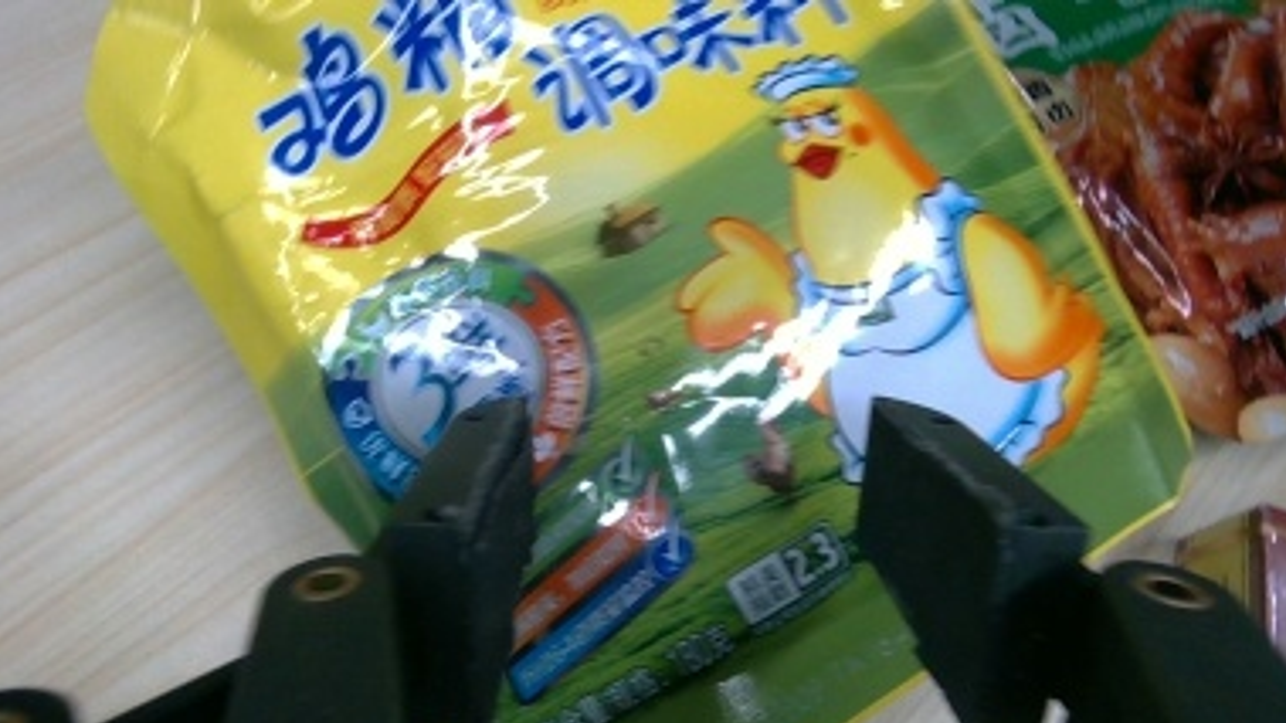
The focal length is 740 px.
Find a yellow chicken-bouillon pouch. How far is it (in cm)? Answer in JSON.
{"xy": [680, 205], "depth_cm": 12.3}
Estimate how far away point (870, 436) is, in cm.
9.5
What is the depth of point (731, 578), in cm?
11.9
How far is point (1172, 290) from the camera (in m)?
0.160
